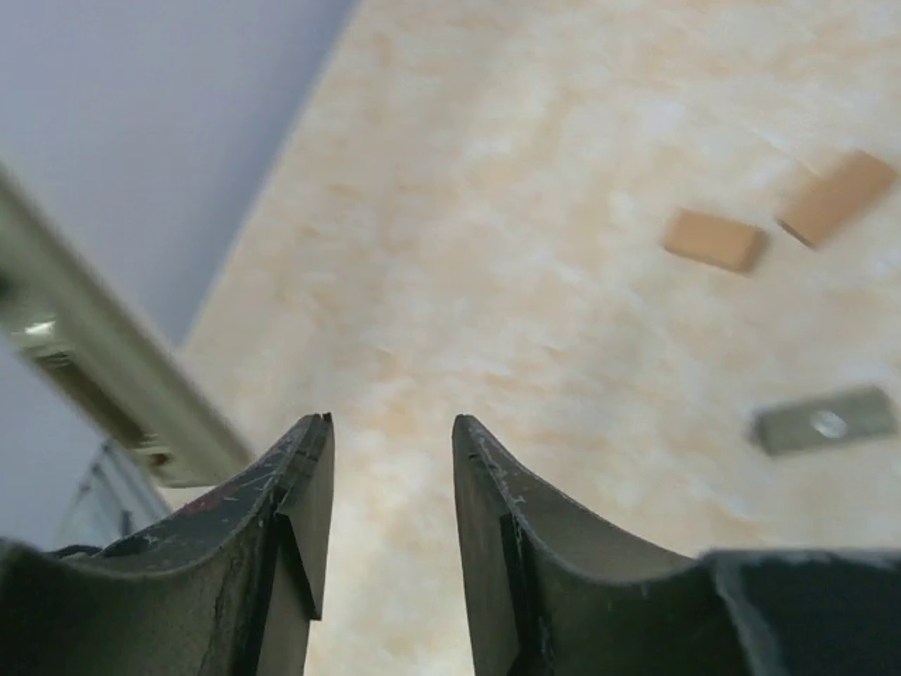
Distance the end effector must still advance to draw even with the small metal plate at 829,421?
~80mm
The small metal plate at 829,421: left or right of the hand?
right
